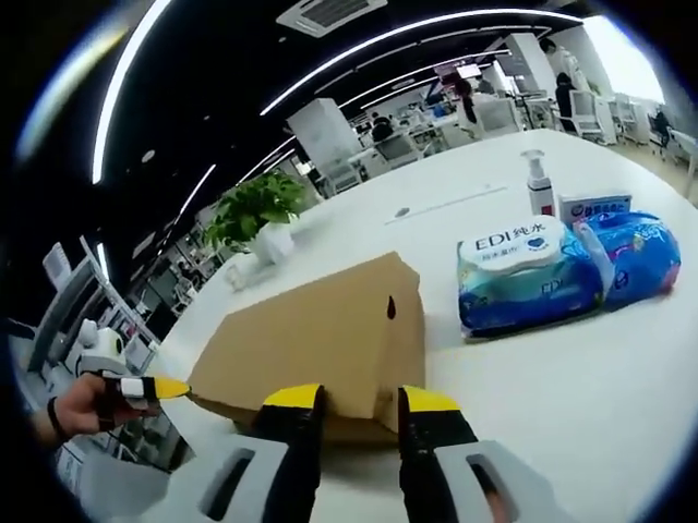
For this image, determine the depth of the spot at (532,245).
0.15 m
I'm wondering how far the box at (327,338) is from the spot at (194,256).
6.27 m
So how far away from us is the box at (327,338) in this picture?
0.15 m
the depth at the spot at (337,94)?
4.42 m
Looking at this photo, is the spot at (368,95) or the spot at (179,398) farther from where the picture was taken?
The spot at (368,95)
